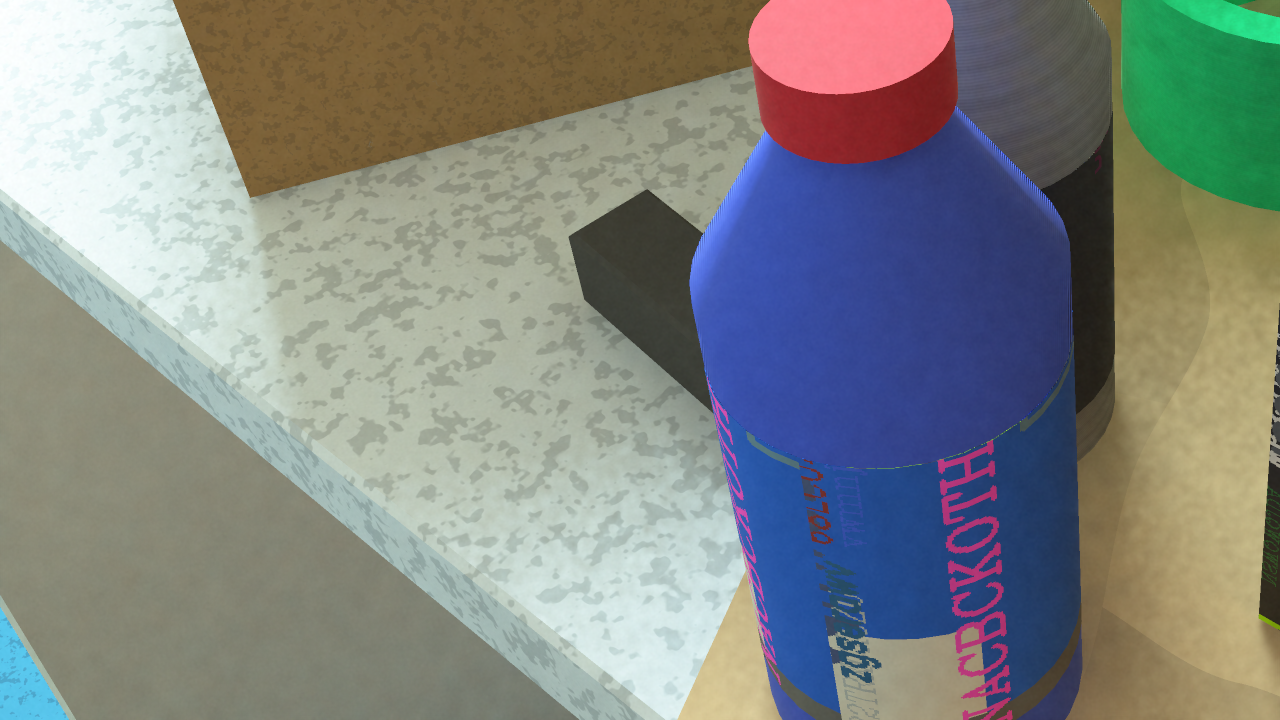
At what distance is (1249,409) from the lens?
0.449m

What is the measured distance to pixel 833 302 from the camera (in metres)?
0.319

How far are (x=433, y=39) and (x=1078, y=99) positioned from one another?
0.204 meters

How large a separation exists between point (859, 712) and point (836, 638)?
0.021 m

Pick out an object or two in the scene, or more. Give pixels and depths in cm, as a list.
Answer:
- bottle (893, 382): 32.1 cm

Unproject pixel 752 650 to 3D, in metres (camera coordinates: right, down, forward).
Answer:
(0.023, 0.059, 0.427)

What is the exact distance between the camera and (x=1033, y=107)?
379 millimetres

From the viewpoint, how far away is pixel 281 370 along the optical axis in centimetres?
50.9

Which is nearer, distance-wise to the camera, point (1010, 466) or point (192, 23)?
point (1010, 466)

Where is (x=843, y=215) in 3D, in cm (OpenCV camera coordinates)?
(3.0, -2.2, 31.5)

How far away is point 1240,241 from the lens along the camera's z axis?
485 millimetres

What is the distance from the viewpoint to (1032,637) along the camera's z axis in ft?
1.227

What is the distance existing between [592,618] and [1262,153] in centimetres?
18.6

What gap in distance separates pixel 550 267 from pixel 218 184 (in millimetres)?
104

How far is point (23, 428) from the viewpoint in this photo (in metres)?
0.992

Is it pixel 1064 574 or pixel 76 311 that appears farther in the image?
pixel 76 311

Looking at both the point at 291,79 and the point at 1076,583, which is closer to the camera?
the point at 1076,583

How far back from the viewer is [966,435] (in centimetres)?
33.0
